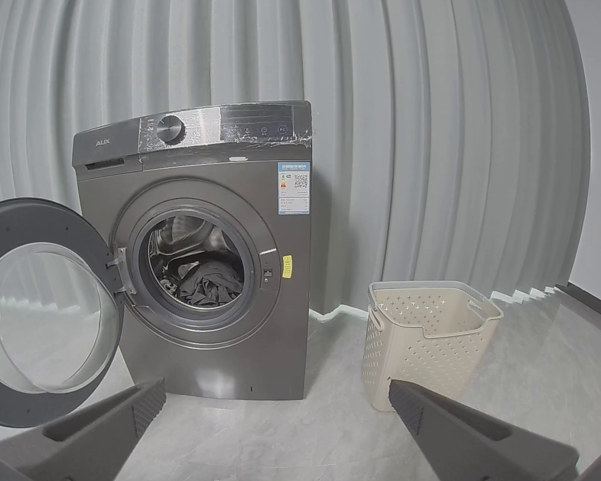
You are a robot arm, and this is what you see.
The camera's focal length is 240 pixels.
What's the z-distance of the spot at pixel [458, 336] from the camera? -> 57.0 centimeters
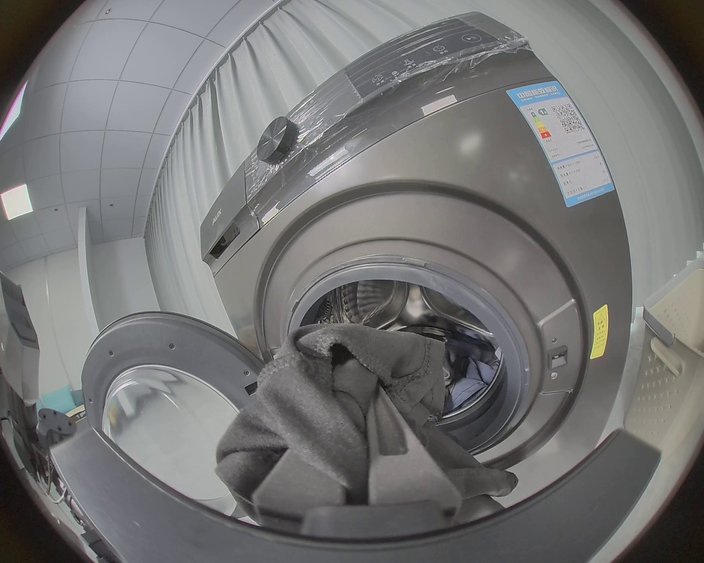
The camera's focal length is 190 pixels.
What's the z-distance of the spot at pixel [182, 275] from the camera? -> 167.2 centimeters
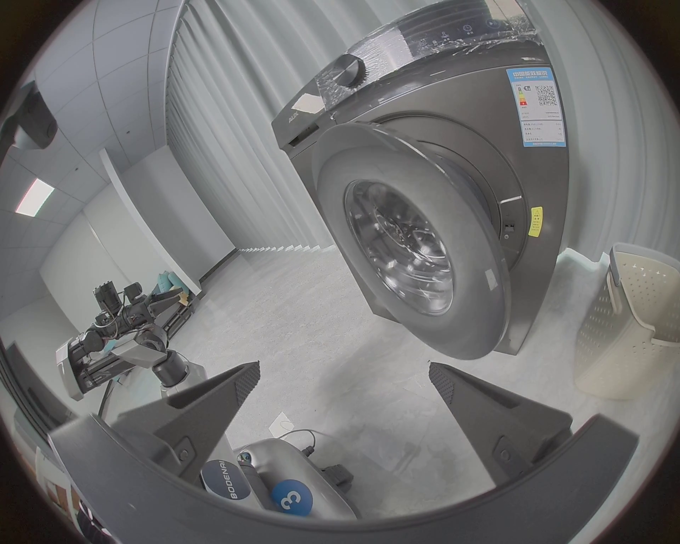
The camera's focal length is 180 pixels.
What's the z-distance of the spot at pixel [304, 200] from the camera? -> 138.5 centimeters
